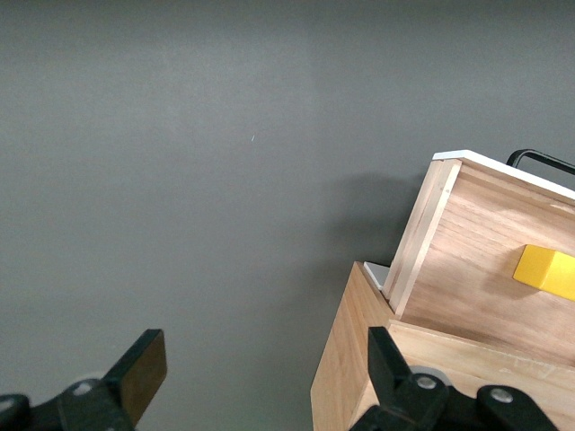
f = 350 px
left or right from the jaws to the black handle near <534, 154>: Right.
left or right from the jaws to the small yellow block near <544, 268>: Right.
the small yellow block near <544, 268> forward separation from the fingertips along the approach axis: 9.5 in.
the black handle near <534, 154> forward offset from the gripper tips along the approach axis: 9.9 in.
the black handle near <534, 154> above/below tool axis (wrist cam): Up 4.6 in.
